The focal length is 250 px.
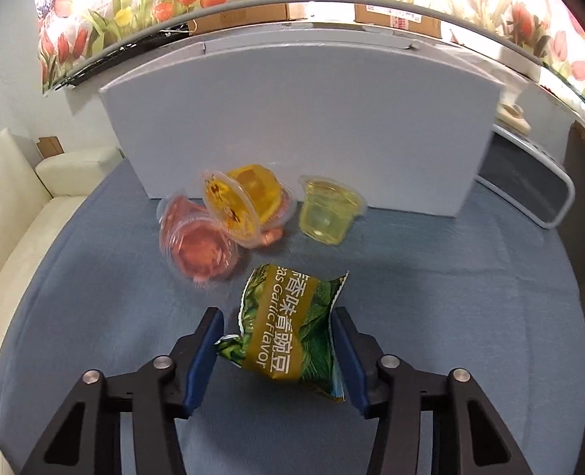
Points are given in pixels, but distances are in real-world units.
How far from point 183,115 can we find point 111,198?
155 millimetres

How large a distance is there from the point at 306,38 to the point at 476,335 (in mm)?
347

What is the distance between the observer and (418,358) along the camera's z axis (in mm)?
117

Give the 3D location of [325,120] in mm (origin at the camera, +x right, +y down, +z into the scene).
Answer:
(21, -71, 141)

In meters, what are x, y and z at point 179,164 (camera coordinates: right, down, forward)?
(-0.089, -0.060, 0.182)

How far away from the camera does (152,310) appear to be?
143mm

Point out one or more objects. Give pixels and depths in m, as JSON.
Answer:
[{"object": "white box", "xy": [299, 120], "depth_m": 0.144}, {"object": "green garlic-pea packet", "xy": [287, 334], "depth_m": 0.103}]

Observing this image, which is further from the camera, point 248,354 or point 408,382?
point 248,354

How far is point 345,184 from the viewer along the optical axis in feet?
0.58

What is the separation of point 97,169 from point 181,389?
81.6 cm

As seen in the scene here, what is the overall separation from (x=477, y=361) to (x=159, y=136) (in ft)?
0.87

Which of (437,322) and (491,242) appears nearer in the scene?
(437,322)

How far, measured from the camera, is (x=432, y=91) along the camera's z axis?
0.366 feet

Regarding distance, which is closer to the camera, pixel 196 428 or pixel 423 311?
pixel 196 428

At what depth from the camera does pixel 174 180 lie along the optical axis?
0.20m

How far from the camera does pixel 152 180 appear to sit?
19.9 centimetres

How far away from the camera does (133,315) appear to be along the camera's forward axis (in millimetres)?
140

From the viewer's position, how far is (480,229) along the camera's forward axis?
0.570 ft
